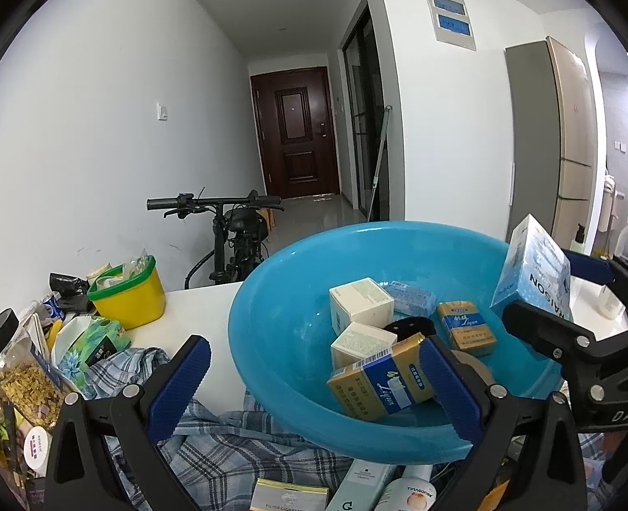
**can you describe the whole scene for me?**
two black grippers are working over a cluttered white table in a home, with a large round basin holding several small boxes. cloth, bottles, a jar and a small yellow and green tub sit around it. behind the table there's a bike's handlebars, a hallway leading to a dark brown door, and a tall fridge on the right.

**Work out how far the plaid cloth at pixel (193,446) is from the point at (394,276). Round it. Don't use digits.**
Thirty-four centimetres

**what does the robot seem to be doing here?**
it seems to be moving small boxes into or out of a basin, with one held in the gripper on the right.

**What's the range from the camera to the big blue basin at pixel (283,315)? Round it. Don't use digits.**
Twenty-seven centimetres

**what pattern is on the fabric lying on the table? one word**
plaid

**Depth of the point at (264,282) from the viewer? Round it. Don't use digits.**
Twenty-seven centimetres

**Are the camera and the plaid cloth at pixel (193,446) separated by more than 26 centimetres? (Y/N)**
N

